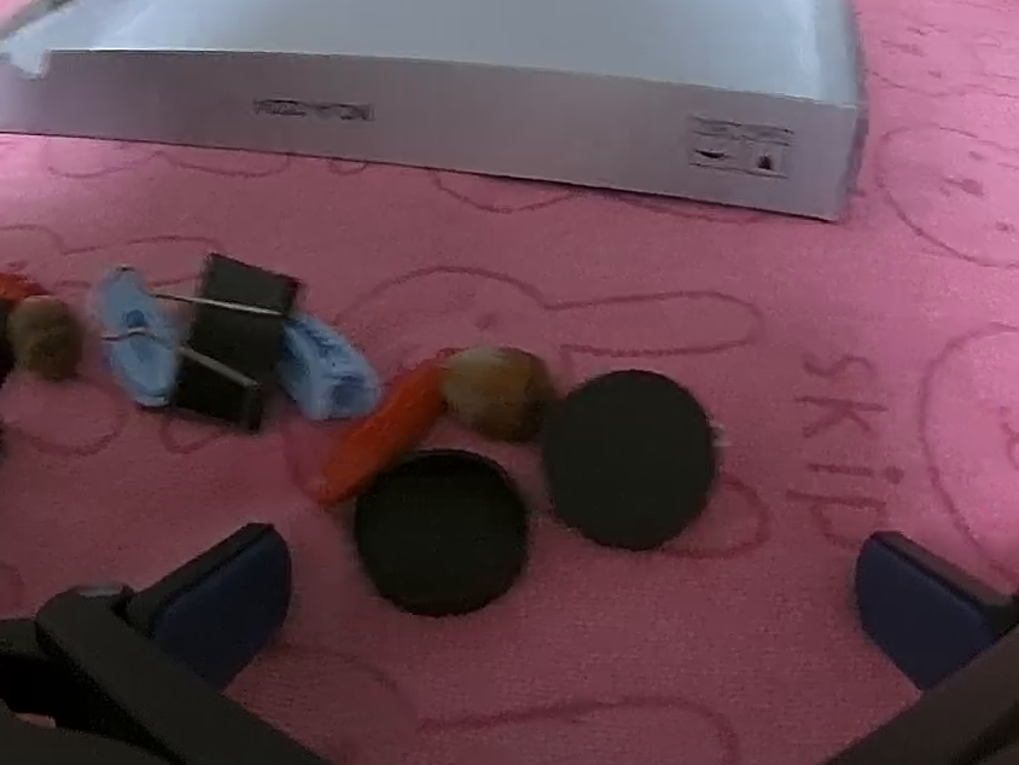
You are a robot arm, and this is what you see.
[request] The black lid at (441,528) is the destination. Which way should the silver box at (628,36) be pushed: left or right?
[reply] left
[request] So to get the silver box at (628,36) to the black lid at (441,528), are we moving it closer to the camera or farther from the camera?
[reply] closer
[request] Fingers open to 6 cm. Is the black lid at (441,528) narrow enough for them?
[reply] yes
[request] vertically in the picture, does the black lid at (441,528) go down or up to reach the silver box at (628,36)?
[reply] up
